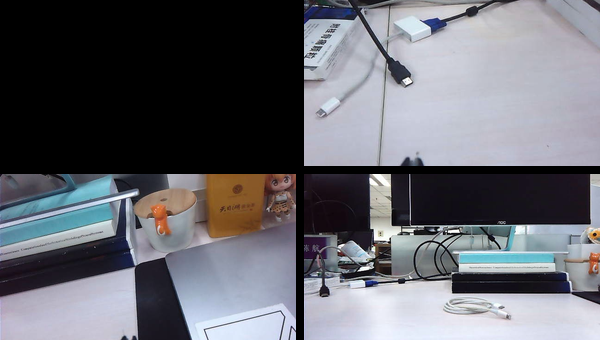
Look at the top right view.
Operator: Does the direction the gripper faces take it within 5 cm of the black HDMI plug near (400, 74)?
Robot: no
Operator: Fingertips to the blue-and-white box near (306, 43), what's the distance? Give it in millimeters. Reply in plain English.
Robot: Straight-line range from the fingertips to the blue-and-white box near (306, 43): 341 mm.
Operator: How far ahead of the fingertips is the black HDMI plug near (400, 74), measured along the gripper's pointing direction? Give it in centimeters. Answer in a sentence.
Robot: The forward distance from the fingertips along the approach axis to the black HDMI plug near (400, 74) is 21.6 cm.
